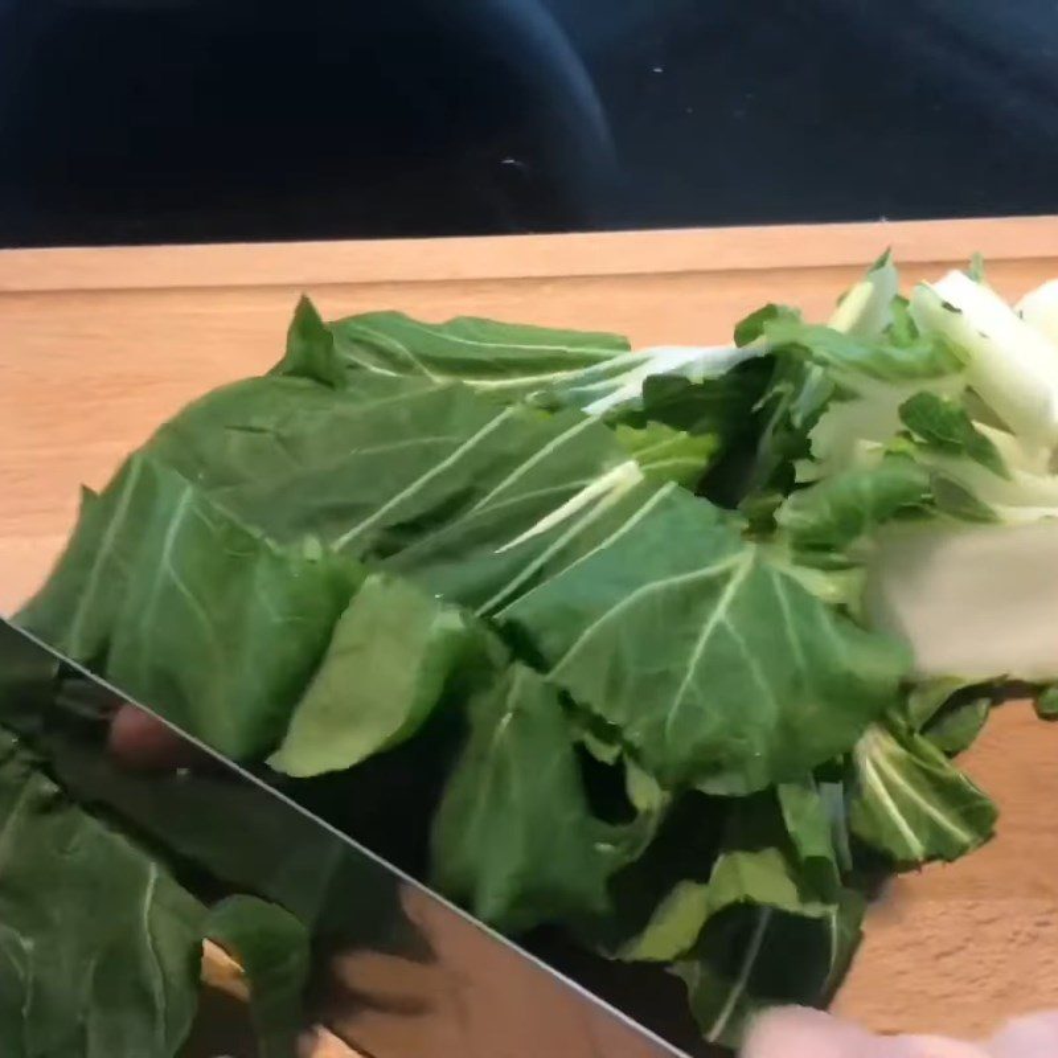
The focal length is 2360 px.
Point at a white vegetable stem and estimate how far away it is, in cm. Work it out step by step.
Location: (671, 365)
Opposite edges: (585, 406), (755, 345)
Size in pixels = sqrt((755 - 585)**2 + (406 - 345)**2) = 181 px
Physical size ~ 5.4 cm
Distance from the camera = focal length * physical size / size in pixels = 2360 * 5.4 / 181 = 70.4 cm
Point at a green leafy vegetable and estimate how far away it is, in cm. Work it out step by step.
Location: (706, 650)
Opposite edges: (548, 582), (869, 721)
Size in pixels = sqrt((869 - 548)**2 + (721 - 582)**2) = 350 px
Physical size ~ 9.1 cm
Distance from the camera = focal length * physical size / size in pixels = 2360 * 9.1 / 350 = 61.4 cm
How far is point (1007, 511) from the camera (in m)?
0.69
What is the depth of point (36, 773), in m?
0.65
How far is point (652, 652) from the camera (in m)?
0.61
